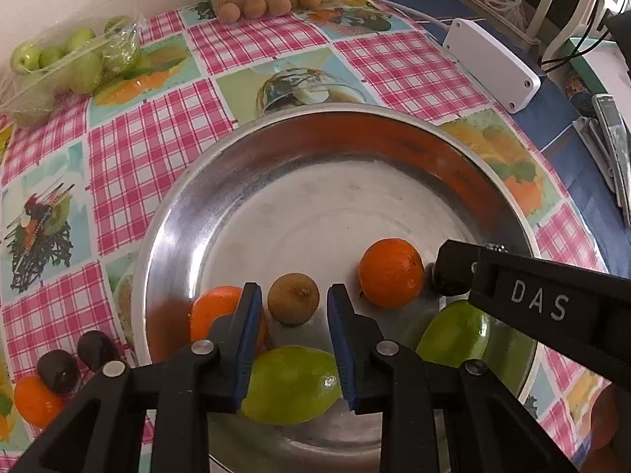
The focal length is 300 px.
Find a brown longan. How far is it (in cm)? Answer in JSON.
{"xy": [293, 298], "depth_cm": 14.2}
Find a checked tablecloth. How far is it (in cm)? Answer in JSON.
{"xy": [140, 143], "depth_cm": 21.2}
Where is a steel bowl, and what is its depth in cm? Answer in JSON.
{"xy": [382, 124], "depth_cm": 18.5}
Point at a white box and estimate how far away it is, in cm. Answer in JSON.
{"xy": [494, 65], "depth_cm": 23.0}
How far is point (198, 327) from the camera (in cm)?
12.8
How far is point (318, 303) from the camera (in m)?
0.149
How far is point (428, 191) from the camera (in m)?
0.191
